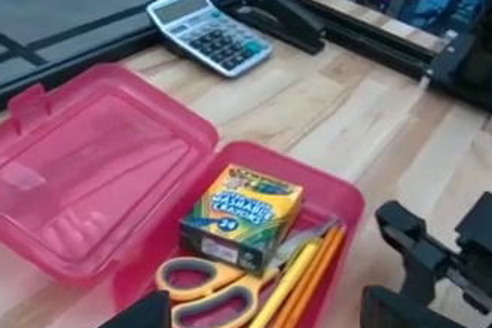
Which direction, left or right, aligns the end effector with the orange pencil at [300, 303]?
right

Distance from the jaw tips to the yellow-handled scissors at [228, 285] along the approach axis?
approx. 9.5 in

Robot, is the yellow stick at [295, 272] under 7 in from your finger tips?
nope

fingertips to the green-and-yellow crayon box at [235, 227] under 8 in?
nope

From the tips of the fingers, how far forward along the approach axis is the orange pencil at [300, 303]?
approx. 9.1 in

Within 2 in, is the end effector aimed at the yellow-handled scissors at [228, 285]?
nope

